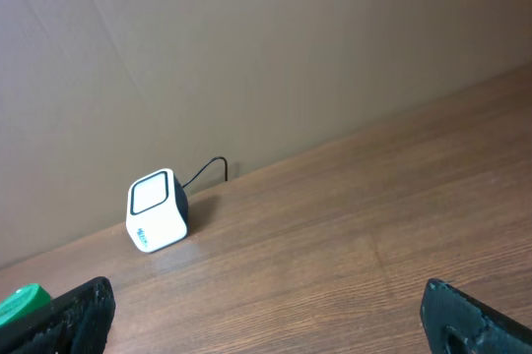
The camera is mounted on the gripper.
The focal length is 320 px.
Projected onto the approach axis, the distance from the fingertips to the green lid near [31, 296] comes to 20.8 cm.
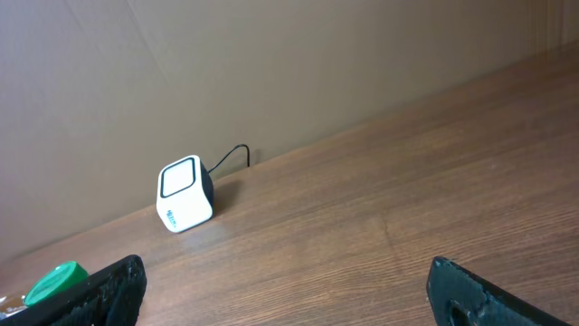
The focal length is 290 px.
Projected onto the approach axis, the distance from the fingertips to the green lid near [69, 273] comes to 20.8 cm.
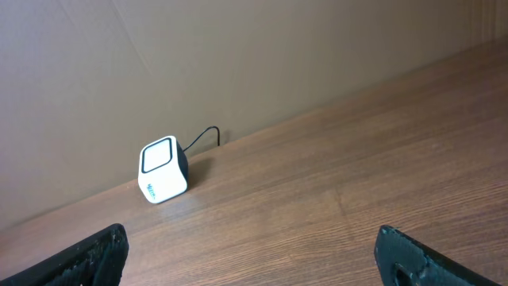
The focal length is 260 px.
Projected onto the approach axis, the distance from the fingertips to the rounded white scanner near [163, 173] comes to 35.8 cm.
